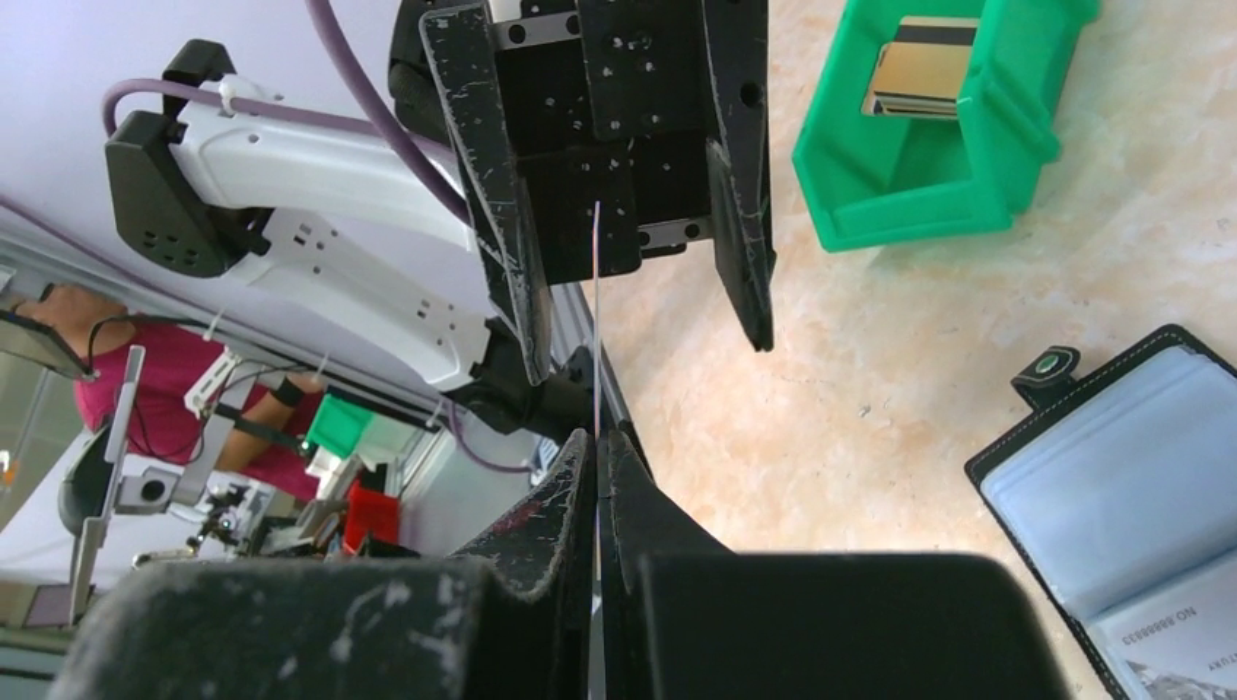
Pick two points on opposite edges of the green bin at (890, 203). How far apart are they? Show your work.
True size ≈ 13.2 cm
Opposite edges: (803, 126), (1052, 126)
Apparent size = 1052 − 803 = 249 px
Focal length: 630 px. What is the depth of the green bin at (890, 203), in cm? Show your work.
Distance = focal length × true size / apparent size = 630 × 13.2 / 249 = 33.4 cm
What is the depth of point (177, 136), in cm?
35.1
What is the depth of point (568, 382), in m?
0.637
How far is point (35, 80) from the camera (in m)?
0.612
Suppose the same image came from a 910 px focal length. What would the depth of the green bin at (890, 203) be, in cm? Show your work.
Distance = focal length × true size / apparent size = 910 × 13.2 / 249 = 48.2 cm
